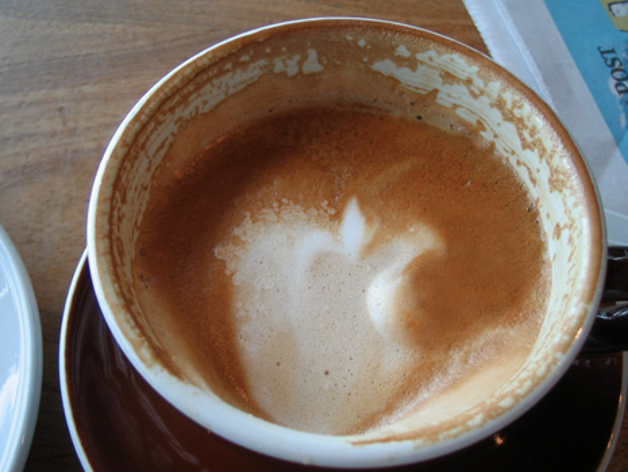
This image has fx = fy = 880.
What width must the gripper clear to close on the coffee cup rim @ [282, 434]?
8.9 centimetres
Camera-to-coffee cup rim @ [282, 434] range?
16.2 centimetres
